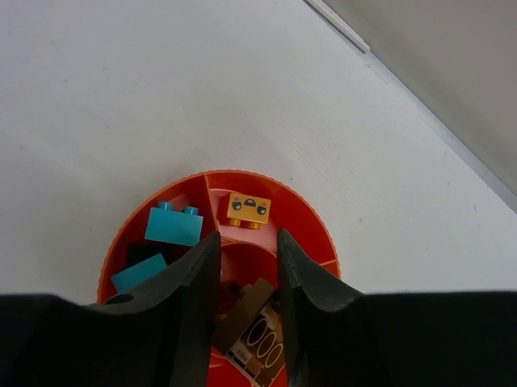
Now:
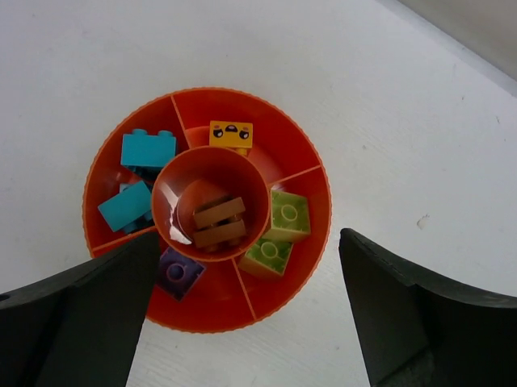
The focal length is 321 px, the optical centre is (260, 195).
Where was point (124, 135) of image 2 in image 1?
[152, 209]
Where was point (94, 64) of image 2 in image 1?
[110, 104]
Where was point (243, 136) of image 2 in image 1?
[260, 212]
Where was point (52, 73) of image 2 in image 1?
[64, 107]
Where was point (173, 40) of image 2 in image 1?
[194, 92]
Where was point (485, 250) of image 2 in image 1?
hidden
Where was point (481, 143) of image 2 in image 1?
[460, 227]
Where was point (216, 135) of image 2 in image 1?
[235, 207]
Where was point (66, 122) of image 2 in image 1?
[72, 160]
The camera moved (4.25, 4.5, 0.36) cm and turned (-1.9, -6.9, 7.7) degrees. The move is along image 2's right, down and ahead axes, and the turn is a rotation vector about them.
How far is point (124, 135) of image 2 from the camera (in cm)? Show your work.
Same point in image 1: (152, 209)
Lens distortion: small
Without the rotation = (152, 209) rotated by (1.9, 6.9, -7.7) degrees = (196, 209)
Disparity in y = 209 - 135 = 74 px
Pixels from centre = 209 - 195 = 14 px
Depth = (focal length * move down - pixels from centre * move ahead) / disparity = (321 * 4.5 - 14 * 0.36) / 74 = (1444.5 - 5.04) / 74 = 1439.46 / 74 = 19.5 cm
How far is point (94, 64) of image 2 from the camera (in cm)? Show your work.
Same point in image 1: (110, 104)
Lens distortion: small
Without the rotation = (110, 104) rotated by (1.9, 6.9, -7.7) degrees = (143, 115)
Disparity in y = 115 - 64 = 51 px
Pixels from centre = 115 - 195 = -80 px
Depth = (focal length * move down - pixels from centre * move ahead) / disparity = (321 * 4.5 - (-80) * 0.36) / 51 = (1444.5 - (-28.8)) / 51 = 1473.3 / 51 = 28.9 cm
